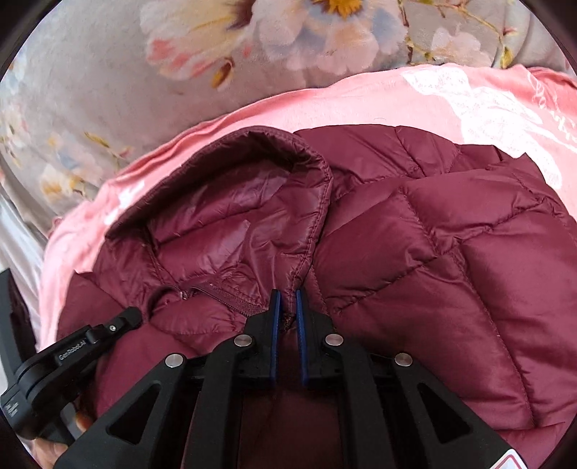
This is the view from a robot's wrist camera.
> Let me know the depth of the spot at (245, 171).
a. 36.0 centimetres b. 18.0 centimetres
b. 18.0 centimetres
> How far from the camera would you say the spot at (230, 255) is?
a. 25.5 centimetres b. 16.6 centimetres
b. 16.6 centimetres
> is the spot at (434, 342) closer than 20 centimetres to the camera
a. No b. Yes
b. Yes
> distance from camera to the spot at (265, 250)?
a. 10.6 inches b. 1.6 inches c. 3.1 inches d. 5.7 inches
d. 5.7 inches
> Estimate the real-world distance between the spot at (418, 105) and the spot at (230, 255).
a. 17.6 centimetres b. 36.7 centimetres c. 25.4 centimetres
c. 25.4 centimetres
